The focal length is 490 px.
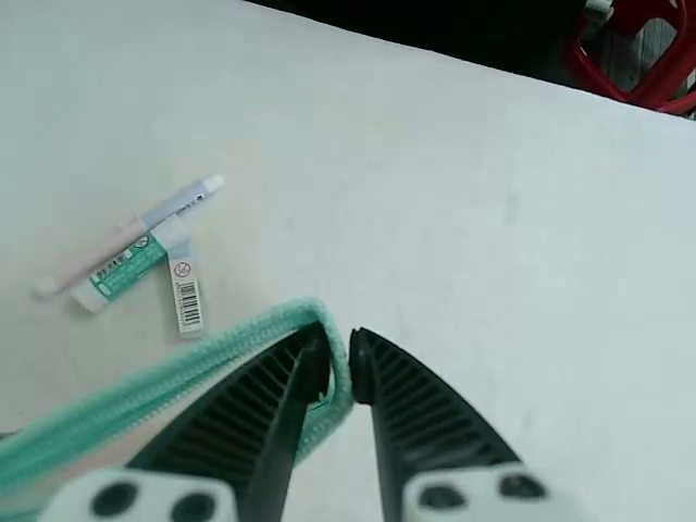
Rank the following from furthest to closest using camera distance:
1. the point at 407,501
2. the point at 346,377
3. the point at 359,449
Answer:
the point at 359,449
the point at 346,377
the point at 407,501

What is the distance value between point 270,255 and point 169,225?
71mm

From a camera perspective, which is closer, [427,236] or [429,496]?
[429,496]

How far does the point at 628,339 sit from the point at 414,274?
0.151m

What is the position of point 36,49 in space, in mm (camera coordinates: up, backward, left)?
(170, -393, 260)

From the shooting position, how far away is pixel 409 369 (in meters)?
0.118

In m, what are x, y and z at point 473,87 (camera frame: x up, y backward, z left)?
(0.140, -0.396, -0.091)

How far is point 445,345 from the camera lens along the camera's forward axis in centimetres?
32.7

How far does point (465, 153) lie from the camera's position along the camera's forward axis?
37.6cm

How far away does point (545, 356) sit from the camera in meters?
0.328

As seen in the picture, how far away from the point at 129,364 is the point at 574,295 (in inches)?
11.85

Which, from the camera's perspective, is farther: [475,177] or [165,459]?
[475,177]

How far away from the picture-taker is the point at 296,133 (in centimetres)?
37.6

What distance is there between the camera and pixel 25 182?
13.94 inches

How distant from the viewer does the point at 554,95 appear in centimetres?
39.7

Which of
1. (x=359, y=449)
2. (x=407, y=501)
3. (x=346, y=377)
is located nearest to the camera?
(x=407, y=501)

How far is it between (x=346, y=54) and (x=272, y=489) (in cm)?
37.3

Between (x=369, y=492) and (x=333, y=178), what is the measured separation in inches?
8.40

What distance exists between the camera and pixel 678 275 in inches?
13.84

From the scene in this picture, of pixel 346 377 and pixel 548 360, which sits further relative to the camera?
pixel 548 360

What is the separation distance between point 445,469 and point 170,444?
0.049 m

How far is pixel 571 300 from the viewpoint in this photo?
0.342 m

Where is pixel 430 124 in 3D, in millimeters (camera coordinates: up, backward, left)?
(107, -383, -55)
